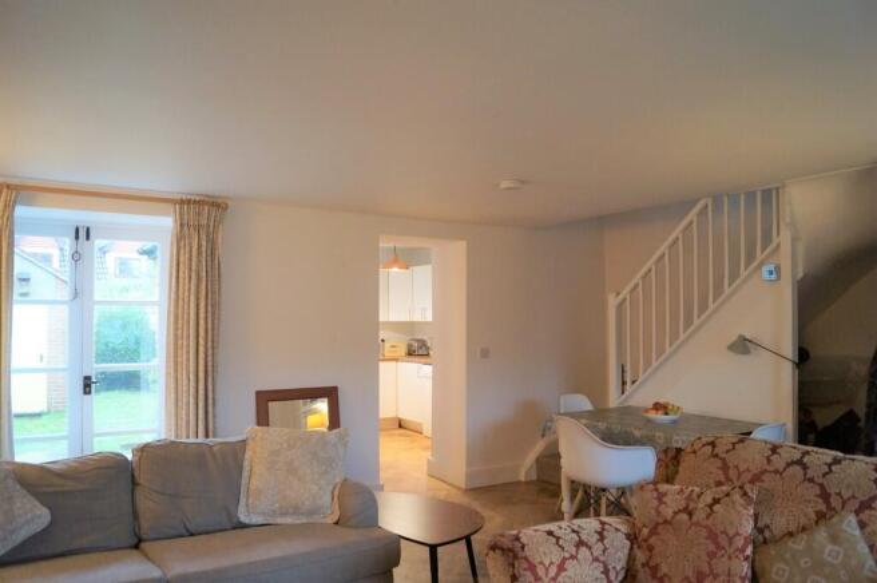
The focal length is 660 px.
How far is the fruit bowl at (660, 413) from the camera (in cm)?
447.4
